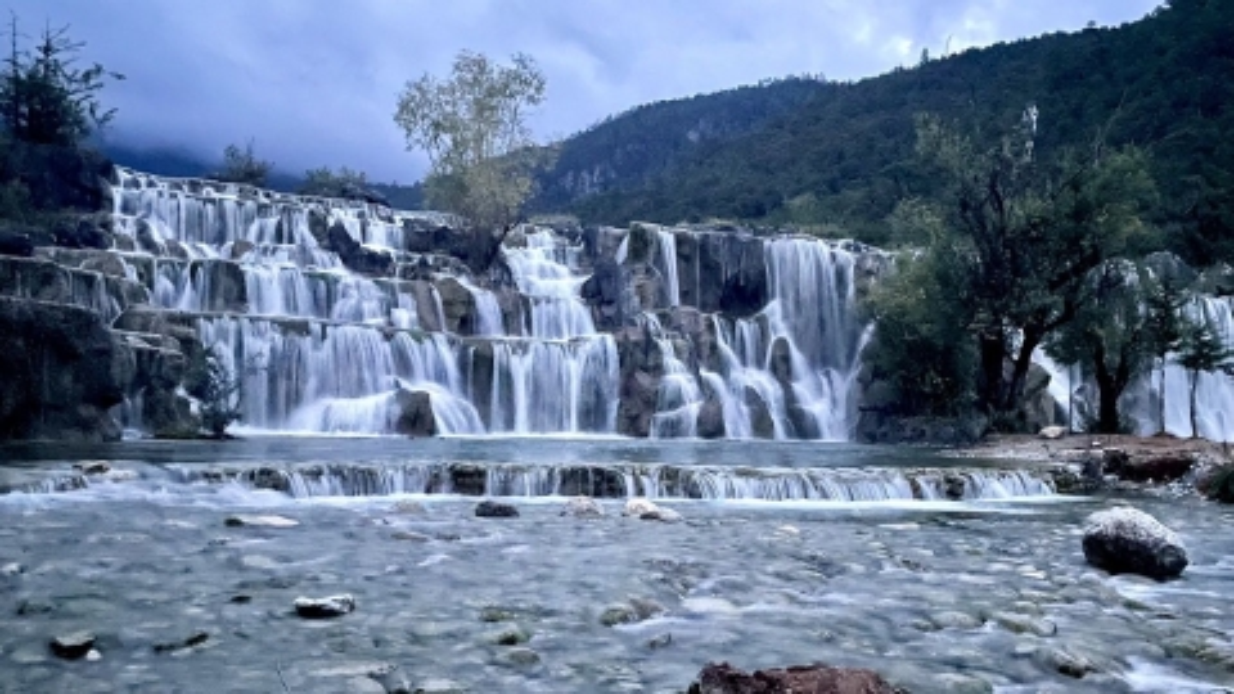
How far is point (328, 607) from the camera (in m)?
5.844
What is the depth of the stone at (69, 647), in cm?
487.9
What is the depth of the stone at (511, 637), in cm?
537.9
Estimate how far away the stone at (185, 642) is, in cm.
506.6
